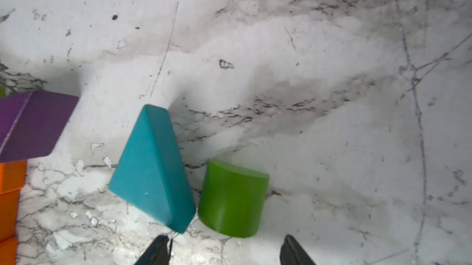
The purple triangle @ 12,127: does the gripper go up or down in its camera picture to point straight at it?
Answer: up
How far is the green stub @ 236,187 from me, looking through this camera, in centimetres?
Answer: 10.3 centimetres
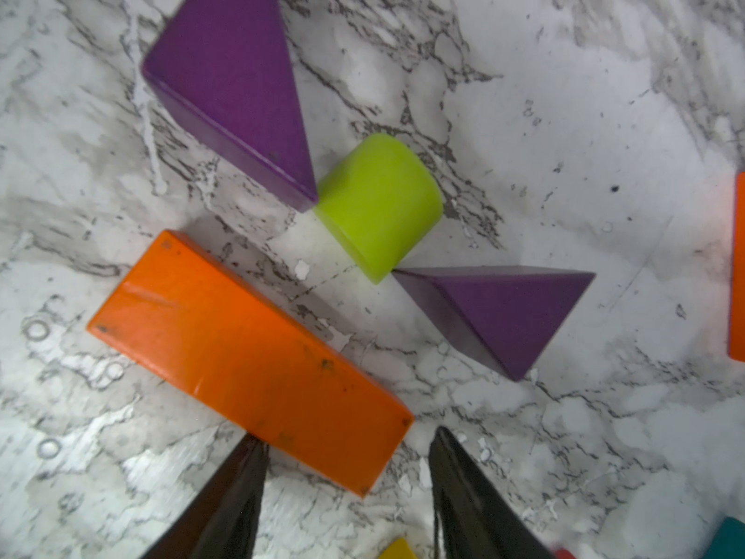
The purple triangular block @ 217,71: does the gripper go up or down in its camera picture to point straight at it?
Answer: up
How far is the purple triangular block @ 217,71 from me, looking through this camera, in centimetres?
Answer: 6.3 centimetres
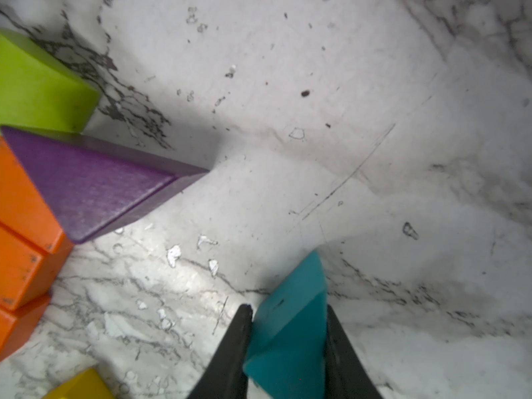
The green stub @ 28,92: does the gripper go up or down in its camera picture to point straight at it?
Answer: up
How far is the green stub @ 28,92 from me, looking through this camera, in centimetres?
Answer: 7.8 centimetres
